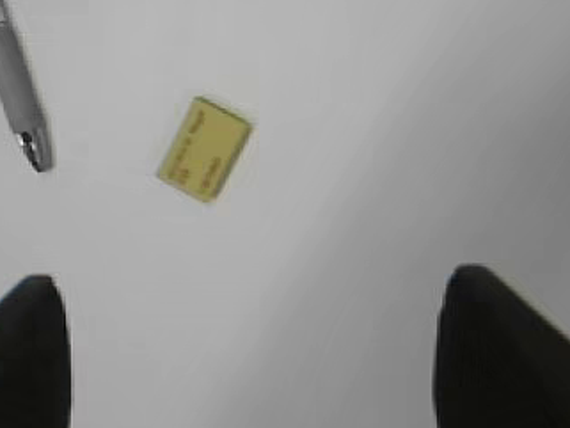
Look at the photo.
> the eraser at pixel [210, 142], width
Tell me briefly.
About 2.2 cm.
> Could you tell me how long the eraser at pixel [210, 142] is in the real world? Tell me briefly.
Around 3.3 cm, longest side.
